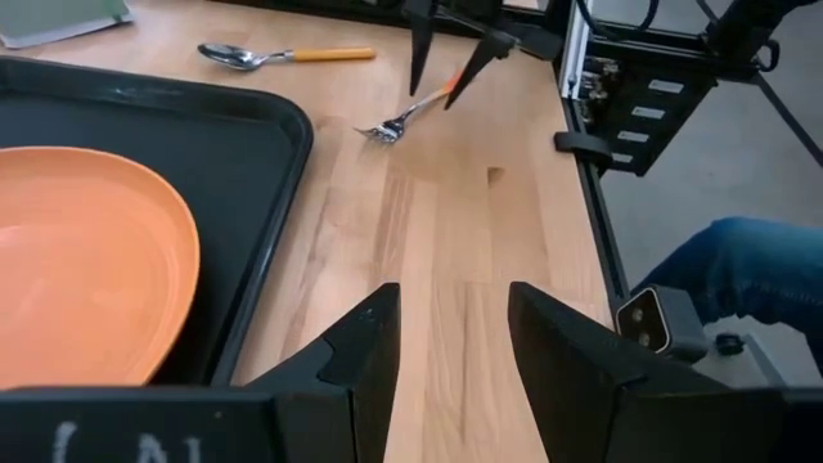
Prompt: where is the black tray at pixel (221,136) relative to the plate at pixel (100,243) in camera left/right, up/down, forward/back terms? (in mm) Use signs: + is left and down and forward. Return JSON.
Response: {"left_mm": -45, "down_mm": -95, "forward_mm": 86}

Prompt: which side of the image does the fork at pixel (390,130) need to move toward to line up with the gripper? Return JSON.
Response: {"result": "right"}

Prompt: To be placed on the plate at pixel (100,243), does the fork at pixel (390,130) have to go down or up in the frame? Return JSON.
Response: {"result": "down"}

